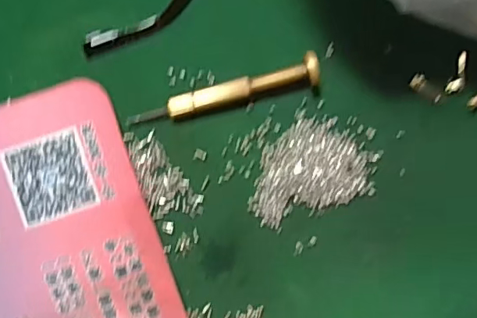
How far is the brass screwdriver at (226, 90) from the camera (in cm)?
24.7
